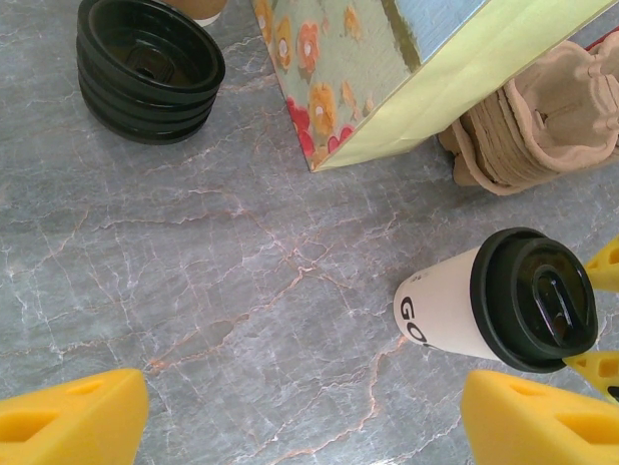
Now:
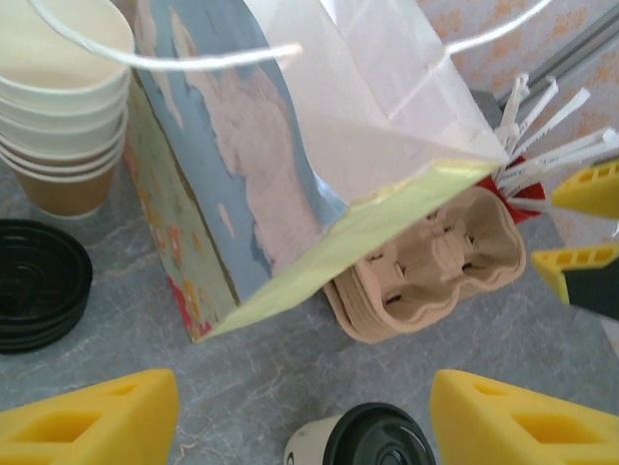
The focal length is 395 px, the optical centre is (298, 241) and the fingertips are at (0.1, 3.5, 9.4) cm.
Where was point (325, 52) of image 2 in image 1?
out of view
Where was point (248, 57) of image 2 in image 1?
out of view
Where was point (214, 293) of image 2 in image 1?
[370, 76]
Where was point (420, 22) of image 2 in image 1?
out of view
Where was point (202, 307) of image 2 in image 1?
[342, 110]
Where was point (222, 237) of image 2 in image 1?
out of view
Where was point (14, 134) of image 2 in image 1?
out of view
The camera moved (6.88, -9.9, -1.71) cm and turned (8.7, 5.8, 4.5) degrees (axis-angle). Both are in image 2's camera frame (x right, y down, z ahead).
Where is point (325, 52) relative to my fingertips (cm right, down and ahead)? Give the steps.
Match in image 1: out of view, so can't triangulate
Estimated depth ≈ 25.4 cm
Right of the camera = (x − centre x) × depth ÷ focal length = (325 − 298) × 25.4 ÷ 395 = 1.7 cm
Down from the camera = (y − centre y) × depth ÷ focal length = (52 − 241) × 25.4 ÷ 395 = -12.2 cm
From the fingertips = (right, down, depth) − fingertips = (1.7, -12.2, 25.4) − (0.1, 3.5, 9.4) = (1.6, -15.7, 16.0) cm
Is that point where the fingertips would close? no
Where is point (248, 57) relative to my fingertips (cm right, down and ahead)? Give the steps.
Match in image 1: out of view, so can't triangulate
Estimated depth ≈ 15.2 cm
Right of the camera = (x − centre x) × depth ÷ focal length = (248 − 298) × 15.2 ÷ 395 = -1.9 cm
Down from the camera = (y − centre y) × depth ÷ focal length = (57 − 241) × 15.2 ÷ 395 = -7.1 cm
From the fingertips = (right, down, depth) − fingertips = (-1.9, -7.1, 15.2) − (0.1, 3.5, 9.4) = (-2.0, -10.6, 5.8) cm
Is that point where the fingertips would close? no
